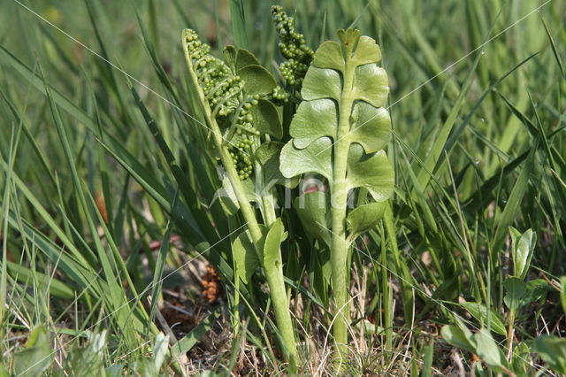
<question>Find the distance between the second moonwort plant at x=245, y=159 and the camera. Report lengths in cm. Roughly is fine. Number only.</question>
<answer>25</answer>
<question>From end to end, how long is the moonwort plant at x=312, y=147, in cm? Roughly is fine. Number only.</question>
<answer>8</answer>
<question>Report the longest visible dimension of the thick green stem at x=254, y=229. Report lengths in cm. Roughly is fine. Number only.</question>
<answer>8</answer>
<question>Check the length of the second moonwort plant at x=245, y=159. Report lengths in cm. Roughly is fine. Number only.</question>
<answer>8</answer>
